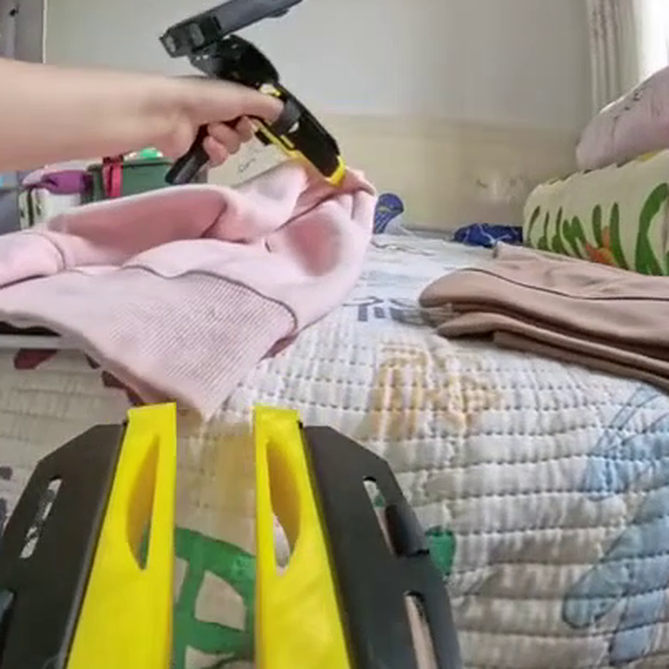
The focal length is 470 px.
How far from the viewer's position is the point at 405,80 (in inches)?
112.27

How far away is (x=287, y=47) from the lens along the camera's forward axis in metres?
2.881

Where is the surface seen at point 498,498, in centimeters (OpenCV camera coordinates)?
(8.5, 7.7, 22.3)

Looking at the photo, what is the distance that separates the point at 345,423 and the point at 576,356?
173 mm

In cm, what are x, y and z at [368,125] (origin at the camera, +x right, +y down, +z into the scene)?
(25.9, -131.4, 290.7)

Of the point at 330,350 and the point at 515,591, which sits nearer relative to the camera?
the point at 515,591

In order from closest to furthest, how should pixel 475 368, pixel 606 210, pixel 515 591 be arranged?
1. pixel 515 591
2. pixel 475 368
3. pixel 606 210

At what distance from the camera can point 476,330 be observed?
33.9cm

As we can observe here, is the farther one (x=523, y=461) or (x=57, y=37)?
(x=57, y=37)

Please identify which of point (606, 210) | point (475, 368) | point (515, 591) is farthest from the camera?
point (606, 210)

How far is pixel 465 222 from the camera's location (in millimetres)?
2886

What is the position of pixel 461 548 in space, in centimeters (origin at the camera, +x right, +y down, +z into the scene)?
(6.6, 9.9, 21.2)

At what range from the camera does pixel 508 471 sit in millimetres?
232

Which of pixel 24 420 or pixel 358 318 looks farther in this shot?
pixel 358 318

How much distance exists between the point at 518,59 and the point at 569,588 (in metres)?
3.339

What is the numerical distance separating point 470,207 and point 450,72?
34.46 inches

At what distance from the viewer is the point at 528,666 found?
7.40 inches

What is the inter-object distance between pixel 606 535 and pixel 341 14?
11.104 feet

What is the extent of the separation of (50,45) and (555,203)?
3.645m

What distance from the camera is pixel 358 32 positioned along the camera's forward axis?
2813 mm

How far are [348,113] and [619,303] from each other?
2896mm

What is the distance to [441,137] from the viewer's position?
2874 millimetres

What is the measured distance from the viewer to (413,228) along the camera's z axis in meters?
2.868
